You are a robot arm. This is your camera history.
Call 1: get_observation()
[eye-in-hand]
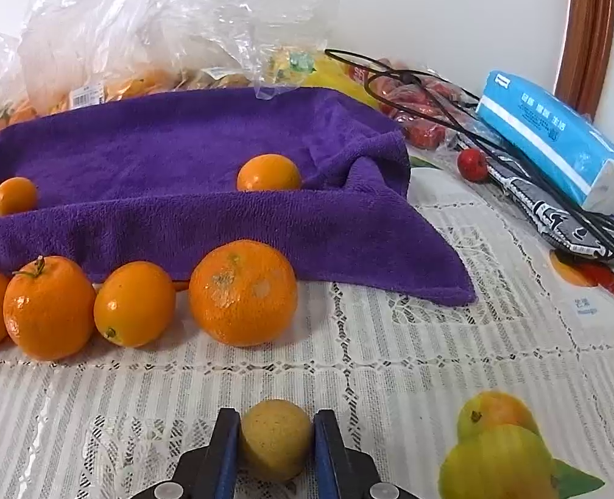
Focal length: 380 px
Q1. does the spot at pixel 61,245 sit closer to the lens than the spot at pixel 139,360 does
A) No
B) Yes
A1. A

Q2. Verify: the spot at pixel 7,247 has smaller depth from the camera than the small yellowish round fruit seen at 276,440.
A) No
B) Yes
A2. A

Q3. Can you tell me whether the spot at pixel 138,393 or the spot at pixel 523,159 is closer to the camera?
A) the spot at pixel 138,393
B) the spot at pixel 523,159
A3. A

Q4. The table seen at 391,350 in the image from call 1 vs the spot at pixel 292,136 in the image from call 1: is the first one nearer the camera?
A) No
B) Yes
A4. B

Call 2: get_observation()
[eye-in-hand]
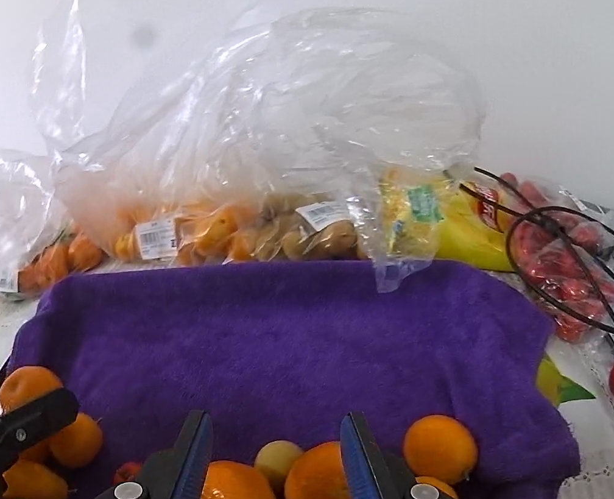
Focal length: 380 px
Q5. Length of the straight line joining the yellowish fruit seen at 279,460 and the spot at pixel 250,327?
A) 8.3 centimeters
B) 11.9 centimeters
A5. B

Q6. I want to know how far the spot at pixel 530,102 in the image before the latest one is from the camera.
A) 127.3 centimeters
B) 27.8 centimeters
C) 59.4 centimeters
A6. B

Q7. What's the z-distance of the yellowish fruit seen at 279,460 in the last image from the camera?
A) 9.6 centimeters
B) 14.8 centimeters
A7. B

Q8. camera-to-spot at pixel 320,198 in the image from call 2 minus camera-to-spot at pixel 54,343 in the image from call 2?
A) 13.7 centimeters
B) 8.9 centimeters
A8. B

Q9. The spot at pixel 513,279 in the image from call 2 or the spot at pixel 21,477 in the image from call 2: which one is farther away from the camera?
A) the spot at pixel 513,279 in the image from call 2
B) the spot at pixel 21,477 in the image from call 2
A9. A

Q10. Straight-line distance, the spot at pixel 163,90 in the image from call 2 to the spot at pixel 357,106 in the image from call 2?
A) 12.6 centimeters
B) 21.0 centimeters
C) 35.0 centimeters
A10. A

